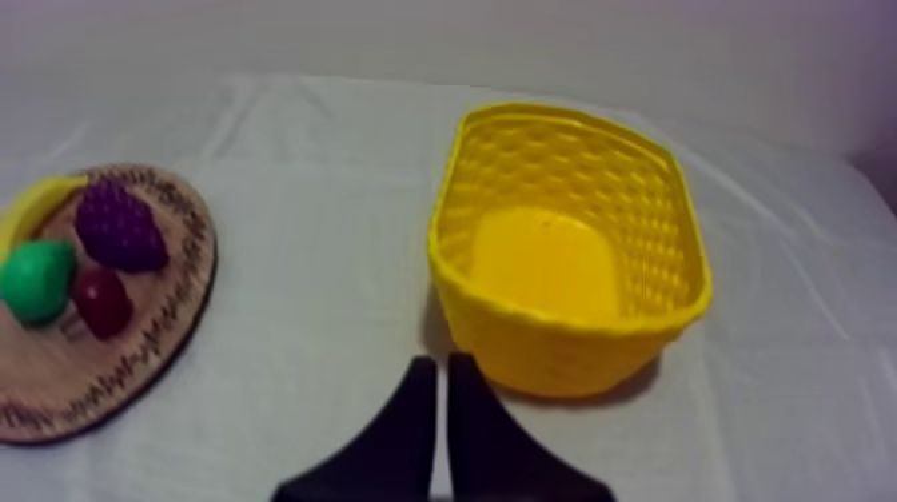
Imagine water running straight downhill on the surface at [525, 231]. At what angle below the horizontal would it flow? 0 deg
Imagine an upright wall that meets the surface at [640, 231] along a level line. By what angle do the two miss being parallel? 13 deg
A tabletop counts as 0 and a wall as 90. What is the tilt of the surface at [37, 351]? 1 deg
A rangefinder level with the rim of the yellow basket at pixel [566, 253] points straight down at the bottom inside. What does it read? 10.2 centimeters
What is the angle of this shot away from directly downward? 44 deg
